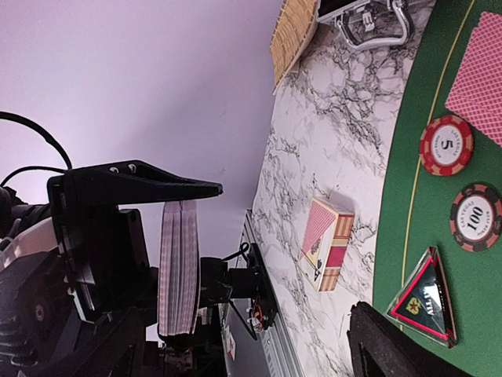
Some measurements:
The hand-frame displacement from the fingertips to the black triangular all-in button @ (420, 306) is 12.1 cm to the right, 5.2 cm down and 3.3 cm forward.
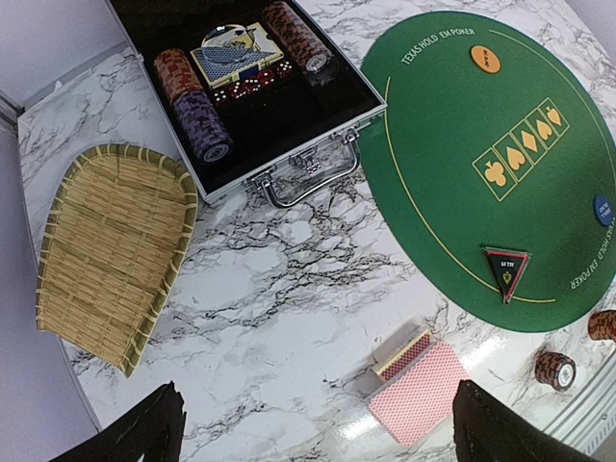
The hand-frame displacement from the fingertips to the case @ (287, 122) is 3.0 cm to the left, 6.1 cm up and 28.0 cm forward.
